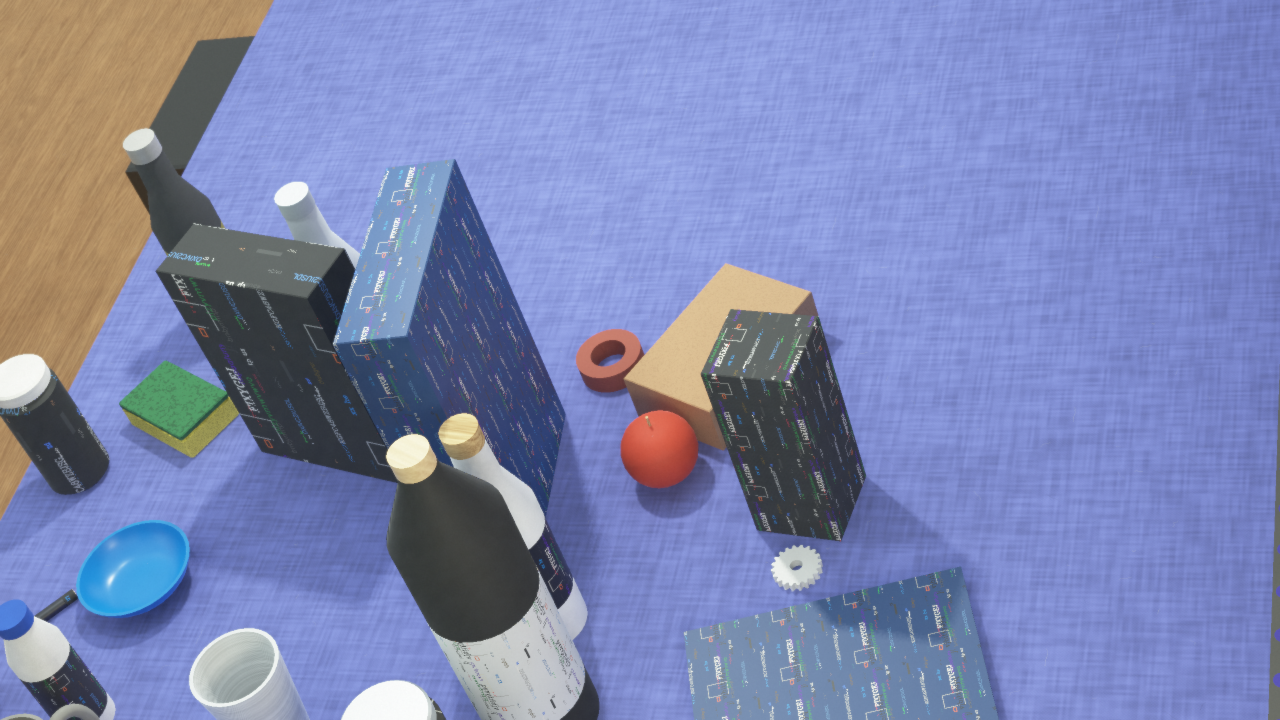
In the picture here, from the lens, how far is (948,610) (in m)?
1.59

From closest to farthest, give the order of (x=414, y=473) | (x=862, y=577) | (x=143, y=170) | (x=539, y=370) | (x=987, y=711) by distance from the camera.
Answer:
(x=414, y=473)
(x=987, y=711)
(x=862, y=577)
(x=539, y=370)
(x=143, y=170)

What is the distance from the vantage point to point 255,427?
190.9 centimetres

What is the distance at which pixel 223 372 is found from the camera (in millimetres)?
1859

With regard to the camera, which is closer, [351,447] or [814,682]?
[814,682]

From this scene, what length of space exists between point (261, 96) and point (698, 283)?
651 mm

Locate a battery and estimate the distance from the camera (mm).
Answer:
[57,606], 1860 mm

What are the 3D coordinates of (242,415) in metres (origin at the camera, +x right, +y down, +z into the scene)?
(-0.353, 0.049, 1.903)

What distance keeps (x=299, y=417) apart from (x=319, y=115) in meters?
0.53

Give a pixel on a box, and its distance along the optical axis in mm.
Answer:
(445, 329), 1608 mm

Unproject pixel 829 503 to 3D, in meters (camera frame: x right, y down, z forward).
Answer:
(0.146, 0.111, 1.654)

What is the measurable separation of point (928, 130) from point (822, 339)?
0.46 m

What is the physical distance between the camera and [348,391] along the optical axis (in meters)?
1.78

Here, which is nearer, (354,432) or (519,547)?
(519,547)

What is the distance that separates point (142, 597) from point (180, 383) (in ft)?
0.76

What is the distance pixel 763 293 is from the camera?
1.83 meters

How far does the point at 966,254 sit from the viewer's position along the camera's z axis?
1.87 m

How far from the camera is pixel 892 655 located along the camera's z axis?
1.58m

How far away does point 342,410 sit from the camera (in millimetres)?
1812
